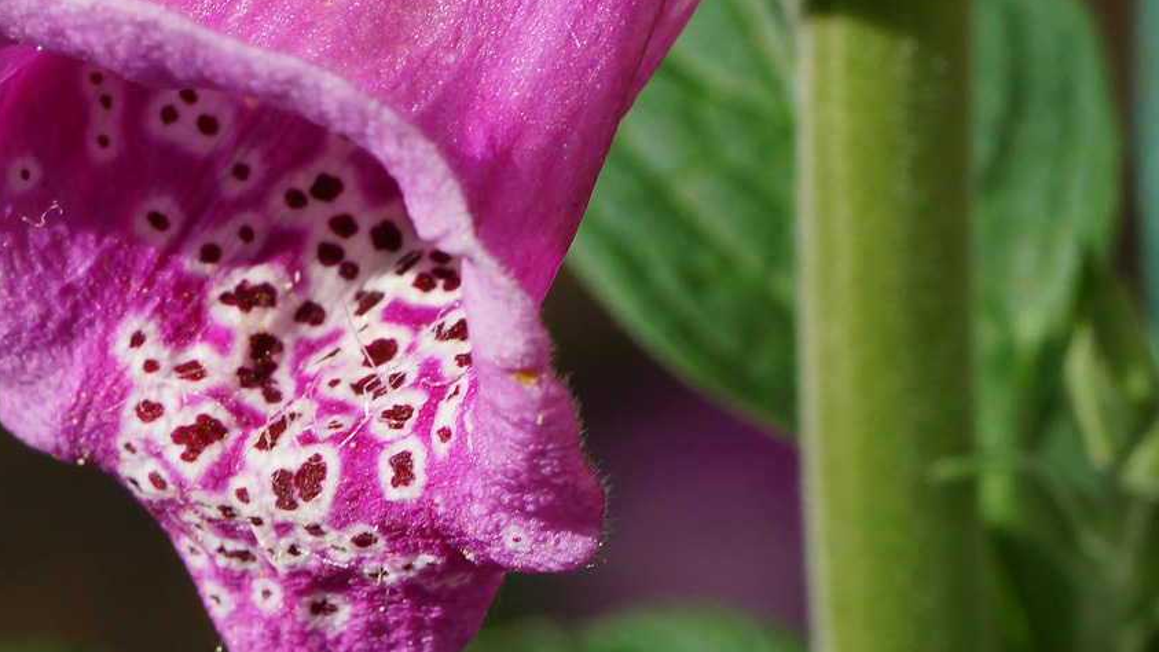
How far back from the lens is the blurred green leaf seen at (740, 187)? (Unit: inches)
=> 5.0 inches from the camera.
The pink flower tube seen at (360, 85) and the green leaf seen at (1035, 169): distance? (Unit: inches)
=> 2.0 inches or so.
